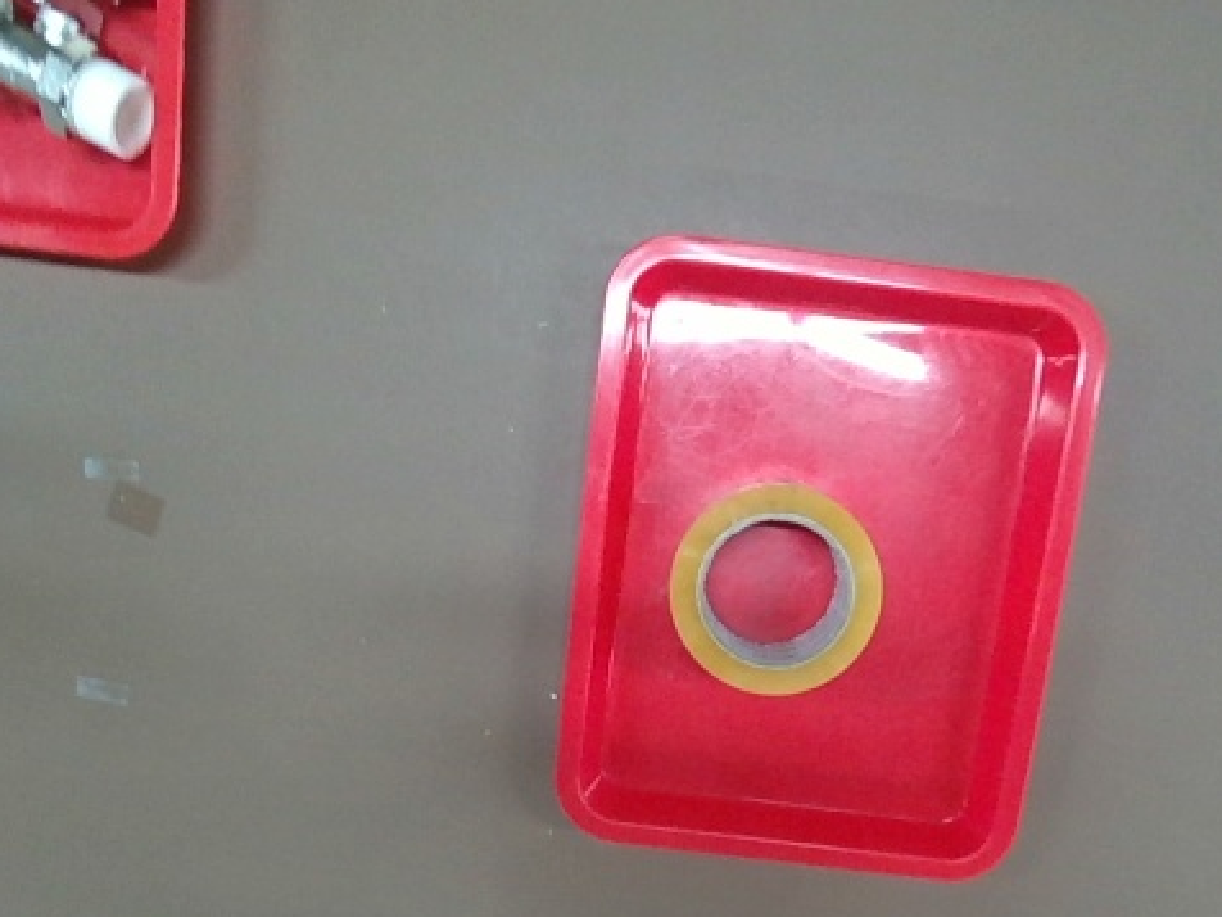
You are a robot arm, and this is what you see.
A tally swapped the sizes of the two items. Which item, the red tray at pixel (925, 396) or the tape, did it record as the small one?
the red tray
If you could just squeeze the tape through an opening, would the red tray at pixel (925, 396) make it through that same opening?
no
